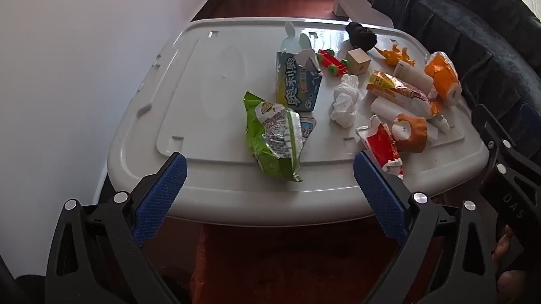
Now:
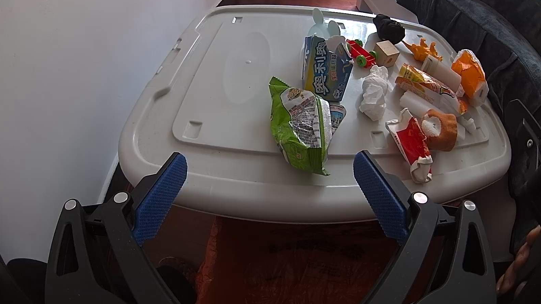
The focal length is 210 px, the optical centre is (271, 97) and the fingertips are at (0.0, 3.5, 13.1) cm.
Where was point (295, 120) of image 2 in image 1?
[268, 132]
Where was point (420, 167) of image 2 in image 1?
[389, 170]
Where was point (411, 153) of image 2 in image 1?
[381, 157]
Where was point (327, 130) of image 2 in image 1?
[297, 140]
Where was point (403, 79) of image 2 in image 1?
[374, 86]
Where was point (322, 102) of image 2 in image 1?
[293, 114]
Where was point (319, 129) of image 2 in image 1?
[290, 139]
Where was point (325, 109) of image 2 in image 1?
[295, 121]
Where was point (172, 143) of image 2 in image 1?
[157, 158]
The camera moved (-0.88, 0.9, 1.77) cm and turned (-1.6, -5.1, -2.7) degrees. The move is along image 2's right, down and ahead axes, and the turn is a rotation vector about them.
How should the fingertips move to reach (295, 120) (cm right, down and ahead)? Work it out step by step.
Same point in image 1: (268, 132)
Lens distortion: small
With the camera's turn undone = (268, 132) rotated by (1.6, 5.1, 2.7) degrees = (285, 126)
Parallax in x = 285 - 295 = -10 px
Pixels from centre = 285 - 271 = 14 px
Depth = (focal length * move right - pixels from centre * move ahead) / parallax = (210 * (-0.88) - 14 * 1.77) / (-10) = (-184.8 - 24.78) / (-10) = -209.58 / (-10) = 21.0 cm
Right of the camera = (x - centre x) * depth / focal length = (295 - 271) * 21.0 / 210 = 2.4 cm
Down from the camera = (y - centre y) * depth / focal length = (120 - 97) * 21.0 / 210 = 2.3 cm
From the fingertips = (right, down, depth) - fingertips = (2.4, 2.3, 21.0) - (0.0, 3.5, 13.1) = (2.4, -1.2, 7.9) cm
Would closing now pinch that exact spot? no
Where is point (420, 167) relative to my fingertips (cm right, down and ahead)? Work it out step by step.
Same point in image 1: (389, 170)
Lens distortion: too large to triangulate
Estimated depth: about 16.3 cm
Right of the camera: about 15.0 cm
Down from the camera: about 7.1 cm
From the fingertips = (right, down, depth) - fingertips = (15.0, 7.1, 16.3) - (0.0, 3.5, 13.1) = (15.0, 3.6, 3.2) cm
Would closing now pinch that exact spot? no
